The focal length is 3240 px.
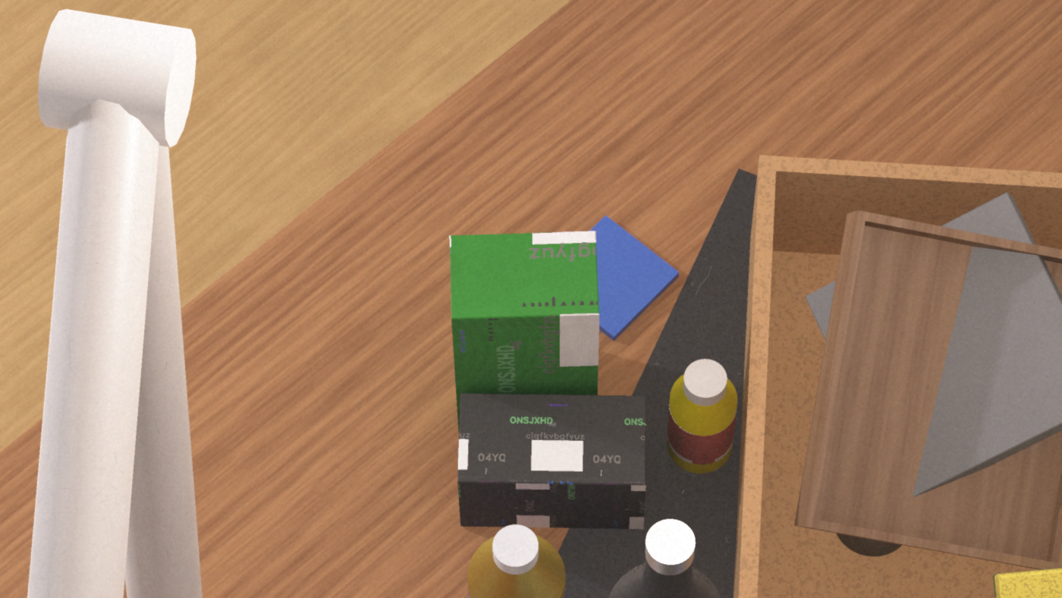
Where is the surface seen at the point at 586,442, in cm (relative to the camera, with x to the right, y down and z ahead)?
(3.9, 10.0, 225.7)

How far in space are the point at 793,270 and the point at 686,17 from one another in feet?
0.781

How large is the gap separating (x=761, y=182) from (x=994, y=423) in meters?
0.247

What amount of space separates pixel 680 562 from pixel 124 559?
436 mm

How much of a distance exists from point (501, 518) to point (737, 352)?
223 mm

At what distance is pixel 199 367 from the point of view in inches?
93.43

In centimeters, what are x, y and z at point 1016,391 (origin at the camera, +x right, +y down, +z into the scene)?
(33.0, 6.3, 220.1)

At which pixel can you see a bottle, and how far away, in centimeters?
(702, 417), 225.9 centimeters

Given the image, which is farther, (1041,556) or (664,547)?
(1041,556)

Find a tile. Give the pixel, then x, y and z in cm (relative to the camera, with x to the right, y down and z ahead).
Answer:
(626, 277), at (7.1, -1.6, 239.7)

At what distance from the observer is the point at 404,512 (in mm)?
2317

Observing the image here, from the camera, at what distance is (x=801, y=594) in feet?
7.482

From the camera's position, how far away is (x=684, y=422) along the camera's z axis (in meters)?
2.266

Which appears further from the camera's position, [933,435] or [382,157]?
[382,157]

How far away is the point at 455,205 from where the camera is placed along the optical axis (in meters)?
2.436

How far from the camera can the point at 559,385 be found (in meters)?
2.283

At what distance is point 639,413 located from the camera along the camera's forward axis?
2267 mm

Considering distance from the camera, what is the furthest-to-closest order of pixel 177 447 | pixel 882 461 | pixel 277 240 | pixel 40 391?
pixel 40 391 > pixel 277 240 > pixel 882 461 > pixel 177 447

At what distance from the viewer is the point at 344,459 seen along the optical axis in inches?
92.01
